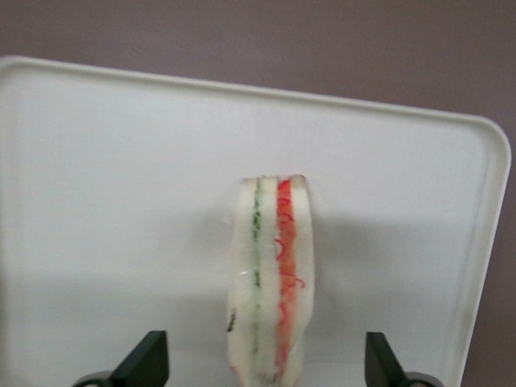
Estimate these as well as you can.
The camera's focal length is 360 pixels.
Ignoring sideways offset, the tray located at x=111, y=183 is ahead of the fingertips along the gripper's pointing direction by 106mm.
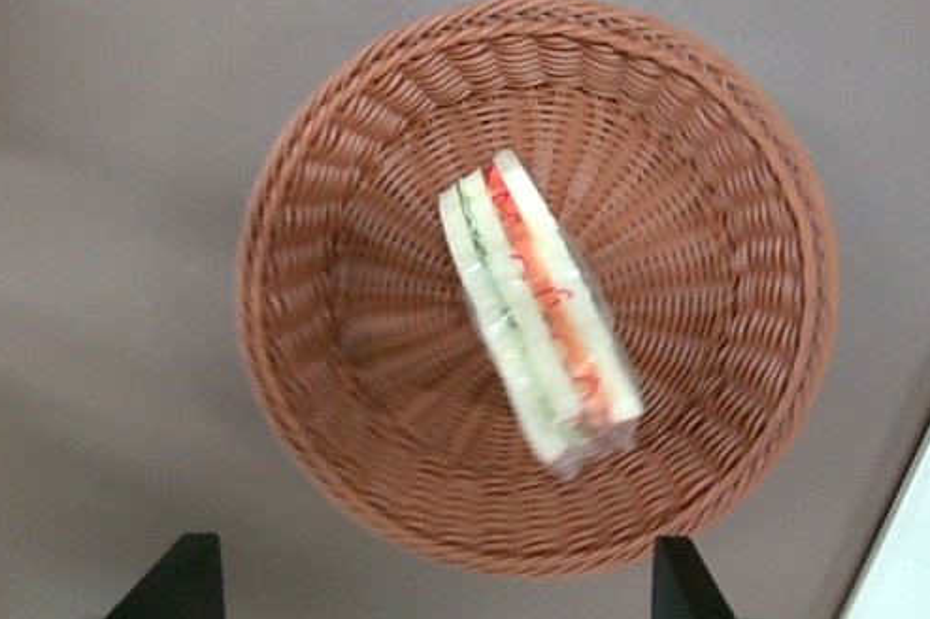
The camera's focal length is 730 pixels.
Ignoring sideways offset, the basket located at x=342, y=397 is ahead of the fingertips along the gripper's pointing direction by 241mm.
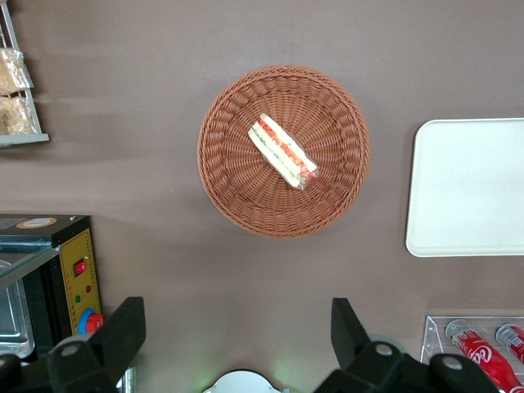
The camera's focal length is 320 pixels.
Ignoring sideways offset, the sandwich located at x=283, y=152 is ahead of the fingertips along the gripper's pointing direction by 348mm.
